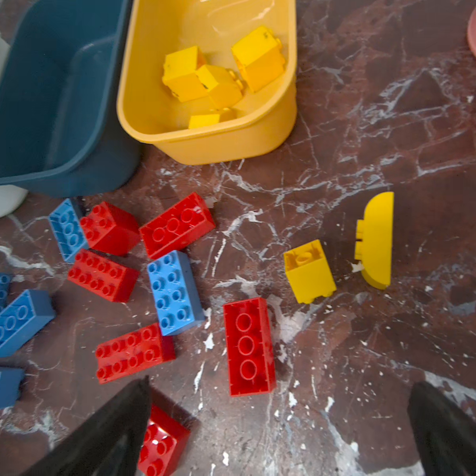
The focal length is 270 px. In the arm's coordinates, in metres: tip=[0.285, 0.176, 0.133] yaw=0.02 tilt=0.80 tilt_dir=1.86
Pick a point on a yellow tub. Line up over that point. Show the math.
Yellow tub: at (170, 25)
Where the gripper would land: (314, 356)
Error right in the image ≈ -0.145 m
Error up in the image ≈ 0.334 m
Image right, in the arm's axes = (cos(yaw), sin(yaw)) = (cos(0.02), sin(0.02)) = (1.000, 0.020)
Image up, in the arm's axes = (-sin(yaw), cos(yaw)) = (-0.020, 1.000)
Move = error right * image right + error up * image up = -0.145 * (1.000, 0.020) + 0.334 * (-0.020, 1.000) = (-0.152, 0.331) m
New position = tip + move = (0.285, 0.176) + (-0.152, 0.331) = (0.133, 0.507) m
Distance to move = sqrt((-0.152)^2 + 0.331^2) = 0.364 m
Lined up before the move (within 0.02 m)? 0.364 >= 0.02, so no
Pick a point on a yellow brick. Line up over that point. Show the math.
Yellow brick: at (260, 60)
Where the gripper would land: (314, 356)
Error right in the image ≈ -0.035 m
Error up in the image ≈ 0.250 m
Image right, in the arm's axes = (cos(yaw), sin(yaw)) = (cos(0.02), sin(0.02)) = (1.000, 0.020)
Image up, in the arm's axes = (-sin(yaw), cos(yaw)) = (-0.020, 1.000)
Move = error right * image right + error up * image up = -0.035 * (1.000, 0.020) + 0.250 * (-0.020, 1.000) = (-0.040, 0.249) m
New position = tip + move = (0.285, 0.176) + (-0.040, 0.249) = (0.245, 0.425) m
Distance to move = sqrt((-0.040)^2 + 0.249^2) = 0.252 m
Lined up before the move (within 0.02 m)? 0.252 >= 0.02, so no
